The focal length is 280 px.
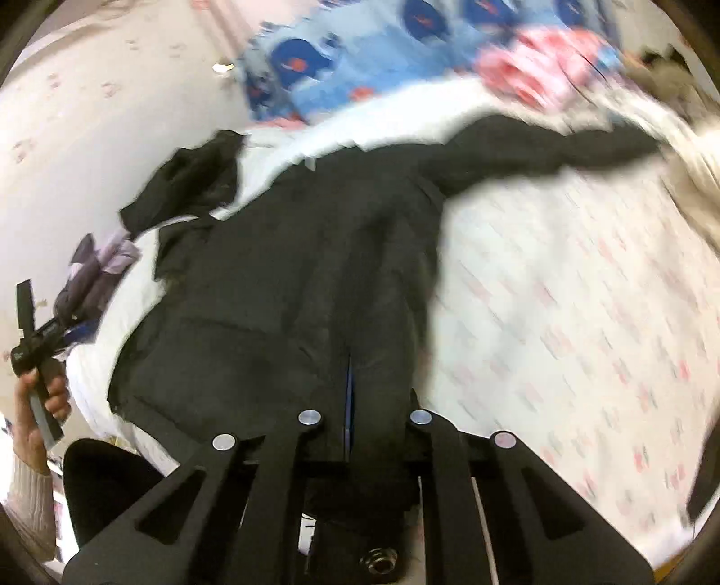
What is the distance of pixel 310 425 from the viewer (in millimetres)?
76

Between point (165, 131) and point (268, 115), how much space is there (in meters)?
0.615

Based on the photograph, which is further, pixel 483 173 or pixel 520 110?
pixel 520 110

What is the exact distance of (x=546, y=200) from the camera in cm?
25.6

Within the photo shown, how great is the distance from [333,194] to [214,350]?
0.219 metres

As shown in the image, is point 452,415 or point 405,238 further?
point 405,238

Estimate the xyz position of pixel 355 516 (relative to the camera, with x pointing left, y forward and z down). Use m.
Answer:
(0.001, 0.073, 0.078)

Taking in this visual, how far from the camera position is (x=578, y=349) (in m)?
0.153

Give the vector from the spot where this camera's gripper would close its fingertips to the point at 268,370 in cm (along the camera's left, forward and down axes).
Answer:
(6.8, 6.4, 2.1)

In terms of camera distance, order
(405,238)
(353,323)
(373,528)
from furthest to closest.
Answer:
1. (405,238)
2. (353,323)
3. (373,528)

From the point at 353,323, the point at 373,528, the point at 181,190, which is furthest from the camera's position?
the point at 181,190

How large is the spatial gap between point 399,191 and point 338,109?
86.9 cm

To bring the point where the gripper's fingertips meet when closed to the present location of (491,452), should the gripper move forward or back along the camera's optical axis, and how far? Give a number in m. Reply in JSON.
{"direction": "back", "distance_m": 0.066}

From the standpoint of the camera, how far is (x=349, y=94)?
0.862 m

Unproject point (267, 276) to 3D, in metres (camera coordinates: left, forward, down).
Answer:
(0.090, 0.265, -0.016)

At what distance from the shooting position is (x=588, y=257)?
0.625ft

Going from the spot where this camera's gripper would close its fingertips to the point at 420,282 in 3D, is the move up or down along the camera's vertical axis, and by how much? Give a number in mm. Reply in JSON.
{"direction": "up", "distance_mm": 44}

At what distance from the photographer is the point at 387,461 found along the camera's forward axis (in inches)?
2.85

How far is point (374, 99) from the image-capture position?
74.4 centimetres

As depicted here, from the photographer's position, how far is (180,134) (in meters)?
1.097

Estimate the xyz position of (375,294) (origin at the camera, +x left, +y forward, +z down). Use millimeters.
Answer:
(-11, 178, 1)

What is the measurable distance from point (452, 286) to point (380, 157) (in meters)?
0.206

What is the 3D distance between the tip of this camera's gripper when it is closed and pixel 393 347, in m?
0.023

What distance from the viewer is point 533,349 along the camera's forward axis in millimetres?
173

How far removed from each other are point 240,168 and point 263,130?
241mm

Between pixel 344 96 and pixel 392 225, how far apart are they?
0.942m

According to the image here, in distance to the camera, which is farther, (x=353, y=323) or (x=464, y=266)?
(x=464, y=266)
